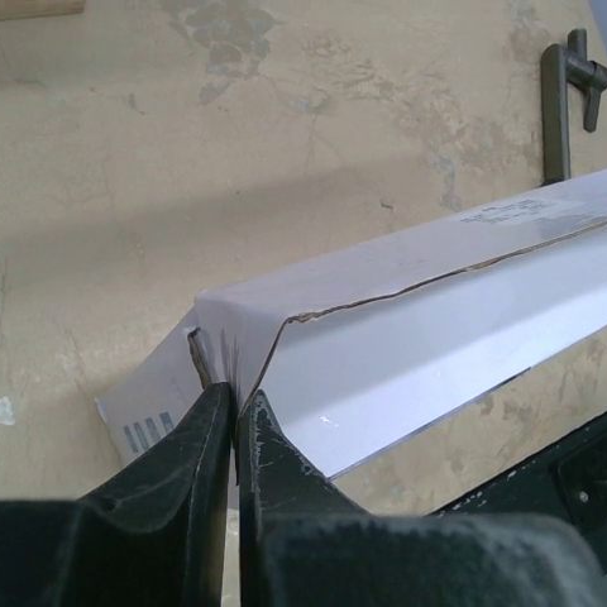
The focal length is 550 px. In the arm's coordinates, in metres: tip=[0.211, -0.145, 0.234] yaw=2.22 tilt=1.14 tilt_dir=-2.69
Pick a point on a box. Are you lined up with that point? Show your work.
Box: pixel (382, 331)
Going straight down, the gripper lands at: (116, 425)
Offset right in the picture ≈ 0.059 m
Offset up in the picture ≈ 0.026 m
Picture right, in the arm's axes = (cos(yaw), sin(yaw)) = (cos(2.22), sin(2.22)) = (-0.605, 0.797)
Picture up, in the arm's axes = (-sin(yaw), cos(yaw)) = (-0.797, -0.605)
Move = offset right × picture right + offset up × picture up = 0.059 × (-0.605, 0.797) + 0.026 × (-0.797, -0.605) = (-0.056, 0.031) m
New position = tip + move = (0.211, -0.145) + (-0.056, 0.031) = (0.155, -0.114) m
Distance to move = √((-0.056)² + 0.031²) = 0.064 m
Lined up (within 0.02 m)? 0.064 ≥ 0.02, so no
